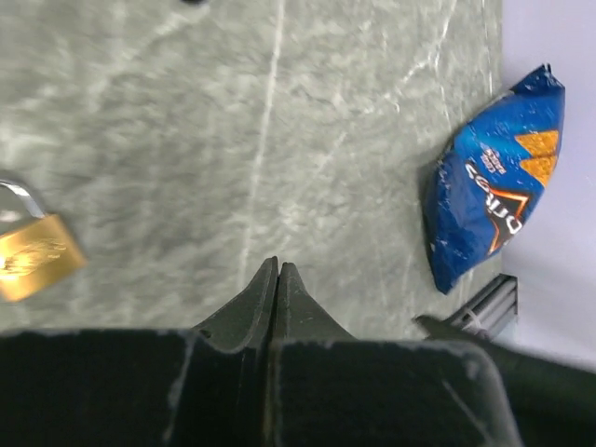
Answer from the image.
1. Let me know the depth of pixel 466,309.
52.7 cm
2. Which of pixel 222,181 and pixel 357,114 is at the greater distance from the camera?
pixel 357,114
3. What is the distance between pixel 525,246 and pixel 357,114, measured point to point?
45.1 cm
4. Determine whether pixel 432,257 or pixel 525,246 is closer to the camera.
pixel 432,257
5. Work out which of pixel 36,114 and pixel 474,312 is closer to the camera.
pixel 36,114
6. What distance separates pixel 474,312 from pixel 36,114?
57.1 cm
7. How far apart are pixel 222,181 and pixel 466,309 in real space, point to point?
43.4 cm
